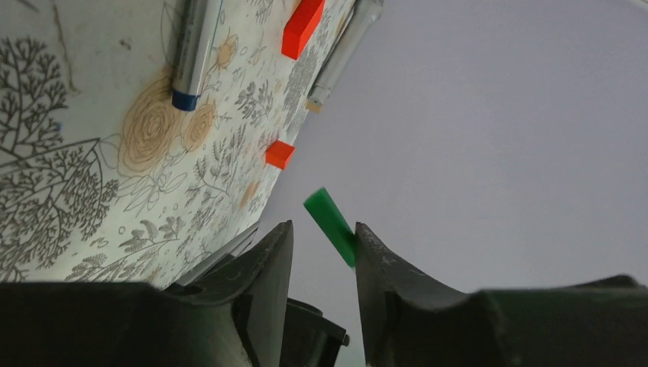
Query: For this image, determine the depth of the spot at (152, 88). Use cm.
Result: 11.3 centimetres.
Query: depth check: the spot at (496, 63) vs the spot at (123, 313), which is farther
Result: The spot at (496, 63).
Query: What's the camera's distance to the spot at (515, 81), in cm?
Result: 65.1 centimetres.
Query: I want to know how far the spot at (87, 258) is from the spot at (497, 68). Use cm.
Result: 72.9 centimetres.
Query: Estimate depth: the spot at (87, 258). Use cm.
Result: 12.0 centimetres.
Query: Which lies at a shorter distance from the camera: the spot at (51, 256) or the spot at (497, 68)?
Result: The spot at (51, 256).
Query: How much is the distance from the spot at (152, 88) to the spot at (123, 313), in cm?
Result: 9.9 centimetres.
